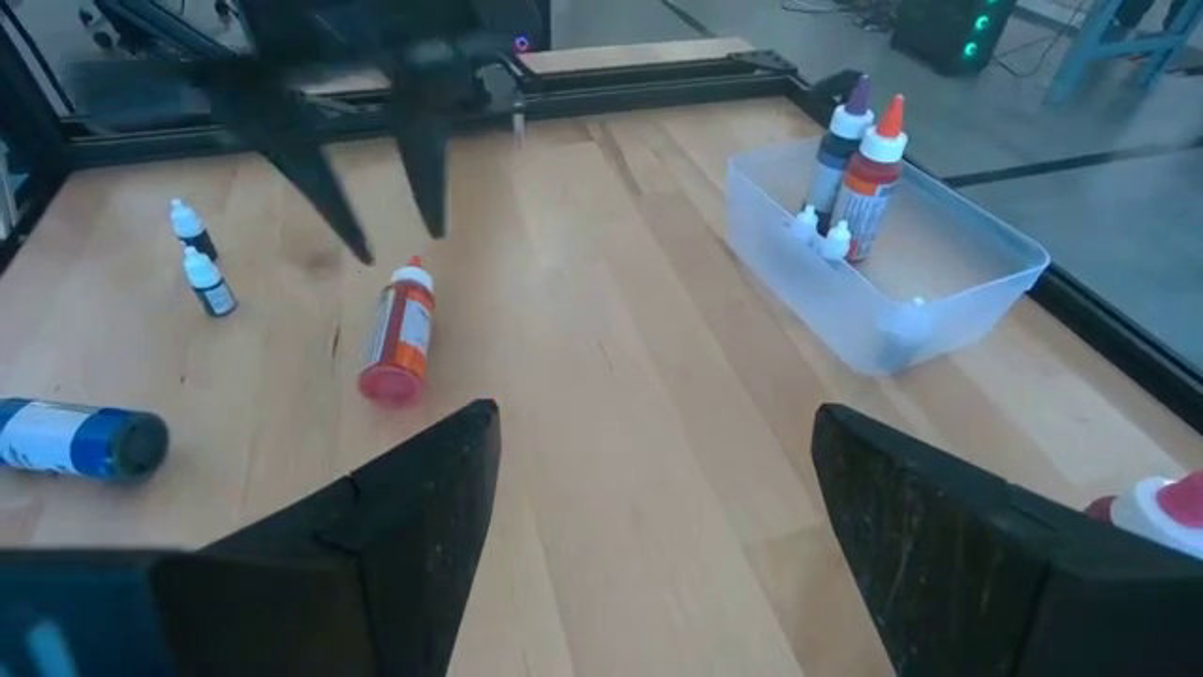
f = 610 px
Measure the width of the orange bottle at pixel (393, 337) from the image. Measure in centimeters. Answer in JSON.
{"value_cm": 3.1}

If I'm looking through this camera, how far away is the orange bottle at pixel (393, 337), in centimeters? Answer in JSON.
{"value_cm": 34.9}

